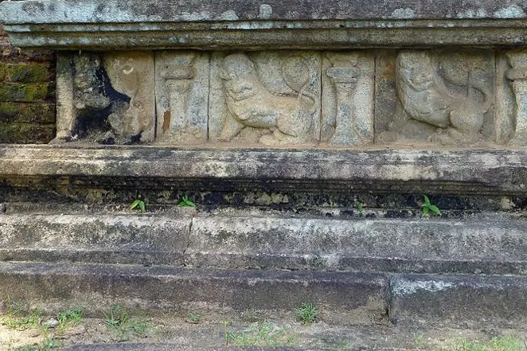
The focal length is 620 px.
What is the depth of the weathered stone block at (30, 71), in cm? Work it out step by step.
Edges: (6, 72), (53, 72)
Real size ≈ 27.6 cm
Apparent size = 53 - 6 = 47 px
Distance = focal length * real size / apparent size = 620 * 27.6 / 47 = 364.1 cm
